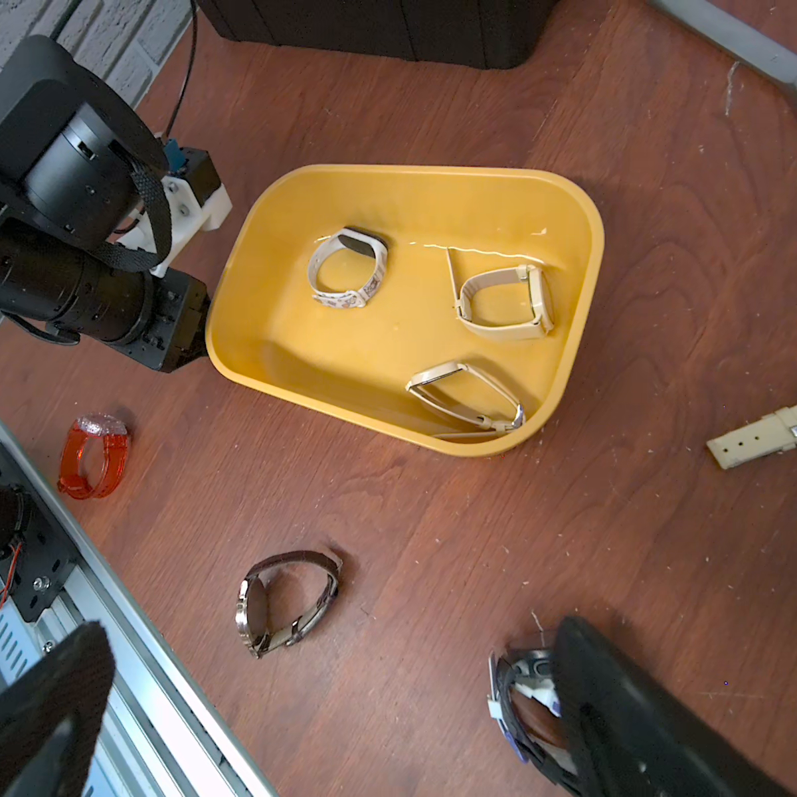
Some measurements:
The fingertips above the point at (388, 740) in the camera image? yes
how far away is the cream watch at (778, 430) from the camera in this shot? roughly 0.222 m
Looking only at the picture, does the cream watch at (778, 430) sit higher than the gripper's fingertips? yes
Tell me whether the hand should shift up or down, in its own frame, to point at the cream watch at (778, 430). down
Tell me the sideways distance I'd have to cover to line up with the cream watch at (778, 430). 0.218 m right
